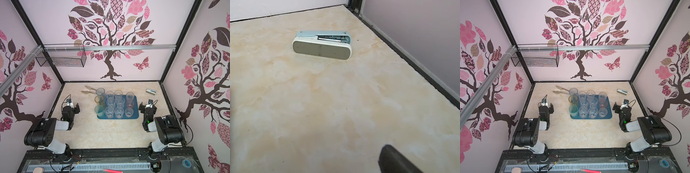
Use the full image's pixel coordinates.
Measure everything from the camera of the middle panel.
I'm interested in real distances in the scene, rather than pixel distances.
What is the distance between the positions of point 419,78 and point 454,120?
0.07 meters

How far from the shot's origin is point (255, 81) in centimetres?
24.7

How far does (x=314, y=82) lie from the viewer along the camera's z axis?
26.7 centimetres

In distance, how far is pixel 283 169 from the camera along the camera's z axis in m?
0.18

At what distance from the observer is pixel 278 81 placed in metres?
0.26

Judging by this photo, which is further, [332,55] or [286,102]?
[332,55]

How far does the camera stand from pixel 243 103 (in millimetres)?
215

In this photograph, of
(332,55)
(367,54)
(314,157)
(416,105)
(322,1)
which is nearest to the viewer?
(314,157)

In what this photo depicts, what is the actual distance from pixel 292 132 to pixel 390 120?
12.6 cm

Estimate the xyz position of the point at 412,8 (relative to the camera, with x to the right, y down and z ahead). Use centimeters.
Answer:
(13.3, -15.1, 37.3)

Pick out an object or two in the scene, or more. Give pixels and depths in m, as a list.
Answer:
- small white stapler [322, 46]: 0.292 m

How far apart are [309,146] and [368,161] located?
6.5cm

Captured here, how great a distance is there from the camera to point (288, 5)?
1.404 ft

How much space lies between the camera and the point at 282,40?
0.33 meters

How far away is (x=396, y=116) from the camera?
25.2 centimetres

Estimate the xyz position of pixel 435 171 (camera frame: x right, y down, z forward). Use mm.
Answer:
(86, 79, 215)

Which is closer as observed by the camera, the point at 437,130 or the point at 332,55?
the point at 437,130

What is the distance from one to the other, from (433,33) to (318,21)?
23.5 centimetres
